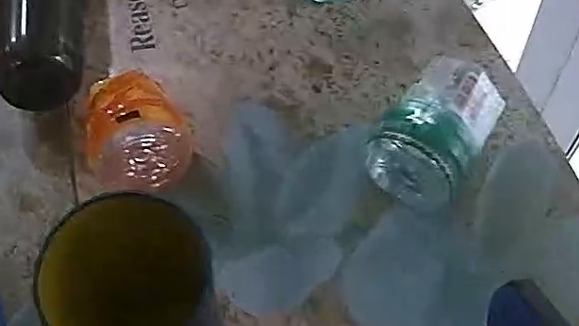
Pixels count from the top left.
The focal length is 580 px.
### Measuring sideways from the cup, which edge of the frame, right or left, could a ruler reach only in the longest distance?
Right

### For the green plastic bottle @ (429, 137) to come late in a sideways sweep across the picture, which side should the sweep start on, right or left?
Left

### Judging sizes from this photo as if everything were the same distance away, would you overestimate or underestimate the size of the cup relative to the black cylinder @ (37, 1)?
Overestimate

### If the robot visits the green plastic bottle @ (429, 137) first and then the black cylinder @ (37, 1), which way does it travel between them, left or right?
Left

### Panning which way, right or left, would bring the cup through the centre of the view before it exits?
Left

